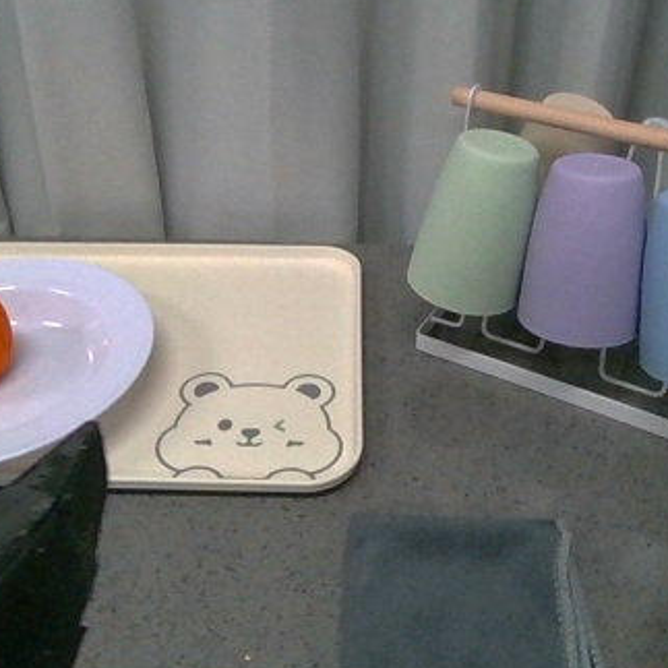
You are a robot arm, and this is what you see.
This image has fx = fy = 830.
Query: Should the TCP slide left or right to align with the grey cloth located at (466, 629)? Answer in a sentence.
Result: To center on the grey cloth located at (466, 629), the arm must translate right.
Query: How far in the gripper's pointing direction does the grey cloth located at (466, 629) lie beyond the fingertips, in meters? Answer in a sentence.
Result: Along the gripper's pointing direction, the grey cloth located at (466, 629) lies ahead of the fingertips by 0.180 meters.
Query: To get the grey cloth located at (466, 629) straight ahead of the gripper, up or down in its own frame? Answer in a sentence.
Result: For pointing at the grey cloth located at (466, 629), the required vertical shift in gripper coordinates is down.
